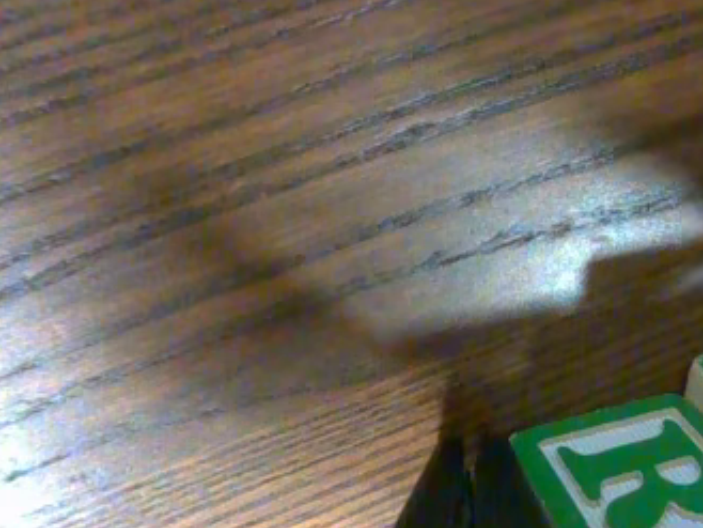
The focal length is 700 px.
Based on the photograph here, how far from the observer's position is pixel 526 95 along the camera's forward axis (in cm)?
7.4

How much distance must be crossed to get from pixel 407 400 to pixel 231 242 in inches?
1.25

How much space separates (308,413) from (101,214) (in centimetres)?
3.4

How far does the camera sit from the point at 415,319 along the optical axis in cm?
8.5

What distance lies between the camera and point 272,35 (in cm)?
6.7

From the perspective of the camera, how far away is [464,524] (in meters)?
0.071

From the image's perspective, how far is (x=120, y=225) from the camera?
0.238 feet

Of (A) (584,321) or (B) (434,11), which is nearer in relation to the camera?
(B) (434,11)

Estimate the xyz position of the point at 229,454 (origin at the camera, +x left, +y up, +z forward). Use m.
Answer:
(0.014, -0.023, 0.089)

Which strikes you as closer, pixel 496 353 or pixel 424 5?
pixel 424 5

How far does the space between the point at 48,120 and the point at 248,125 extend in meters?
0.017

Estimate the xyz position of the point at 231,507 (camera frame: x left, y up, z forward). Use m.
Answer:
(0.014, -0.030, 0.093)

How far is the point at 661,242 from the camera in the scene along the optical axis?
0.088 meters

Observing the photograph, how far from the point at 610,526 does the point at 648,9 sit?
0.062 meters

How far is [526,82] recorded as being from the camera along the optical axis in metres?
0.074

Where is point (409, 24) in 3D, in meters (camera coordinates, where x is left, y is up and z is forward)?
(-0.006, 0.024, 0.068)

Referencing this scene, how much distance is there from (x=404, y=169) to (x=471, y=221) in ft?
0.035

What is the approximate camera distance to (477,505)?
7.3cm

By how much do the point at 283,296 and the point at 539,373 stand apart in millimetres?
38

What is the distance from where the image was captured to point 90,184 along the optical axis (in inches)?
2.77
